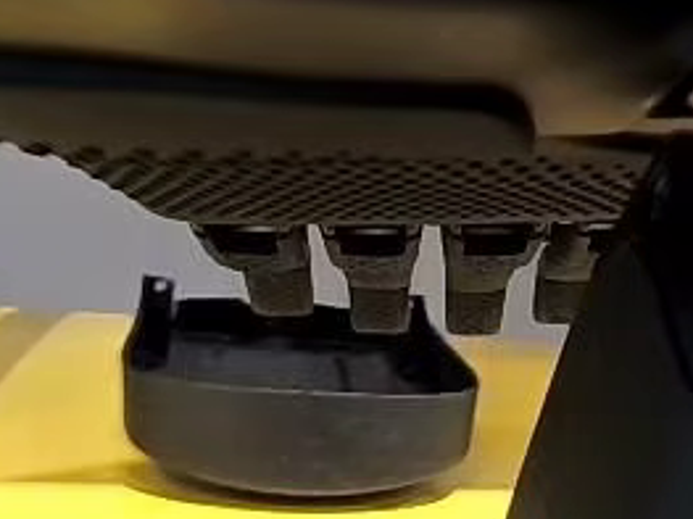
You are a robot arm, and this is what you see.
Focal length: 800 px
range to the spot at <451, 383> (meters): 0.310
estimated 3D distance, the spot at <117, 509> to the spot at <486, 188> (meters): 0.209
farther from camera (the spot at <233, 472> vs the spot at <314, 109>): spot at <233, 472>
depth gap the spot at <117, 509> vs the spot at <246, 104> (meters): 0.187
est. distance the spot at <246, 104> to the spot at <451, 383> (meters): 0.257
the spot at <486, 188> camera distance (meters): 0.083
the spot at <604, 135> distance from viewpoint (meters): 0.069
Euclidean the spot at <604, 135>–the spot at <314, 109> (meters): 0.025
